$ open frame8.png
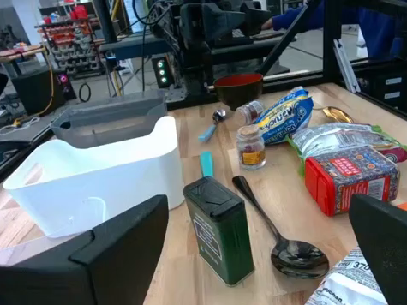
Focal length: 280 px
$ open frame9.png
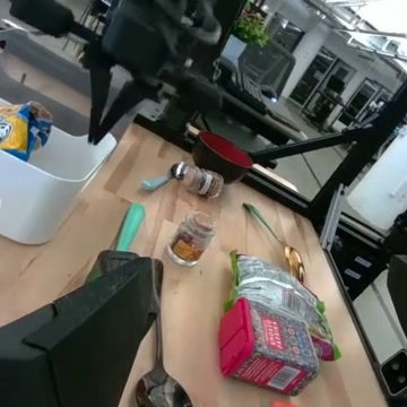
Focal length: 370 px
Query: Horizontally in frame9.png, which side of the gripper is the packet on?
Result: left
